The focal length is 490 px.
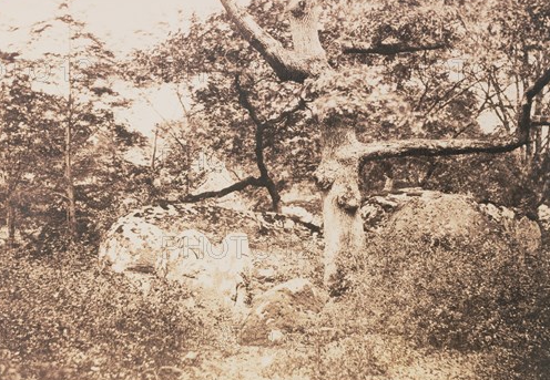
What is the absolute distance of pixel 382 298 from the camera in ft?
15.4

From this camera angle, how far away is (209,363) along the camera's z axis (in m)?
4.38

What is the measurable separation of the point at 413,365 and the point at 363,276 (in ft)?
3.03

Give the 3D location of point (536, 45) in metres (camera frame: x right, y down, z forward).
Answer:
(2.73, -1.51, 5.21)

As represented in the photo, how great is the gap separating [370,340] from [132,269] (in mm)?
2354

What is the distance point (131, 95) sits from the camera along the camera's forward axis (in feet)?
16.6

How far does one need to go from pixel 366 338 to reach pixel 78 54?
3.97m

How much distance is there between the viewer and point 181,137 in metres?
5.09

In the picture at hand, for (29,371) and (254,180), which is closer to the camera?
(29,371)

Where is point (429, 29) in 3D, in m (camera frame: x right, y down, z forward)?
(1.68, -1.75, 5.41)

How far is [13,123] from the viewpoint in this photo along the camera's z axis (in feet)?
15.9

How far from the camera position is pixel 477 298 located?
4697mm

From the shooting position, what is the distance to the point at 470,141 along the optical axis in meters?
5.15

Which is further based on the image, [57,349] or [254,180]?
[254,180]

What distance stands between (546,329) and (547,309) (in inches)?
7.4

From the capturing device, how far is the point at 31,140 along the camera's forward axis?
4846 mm

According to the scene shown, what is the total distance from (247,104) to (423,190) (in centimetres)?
209

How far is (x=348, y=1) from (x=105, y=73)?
268cm

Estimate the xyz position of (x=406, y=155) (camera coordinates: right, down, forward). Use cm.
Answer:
(137, -36, 518)

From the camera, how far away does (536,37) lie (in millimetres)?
5212
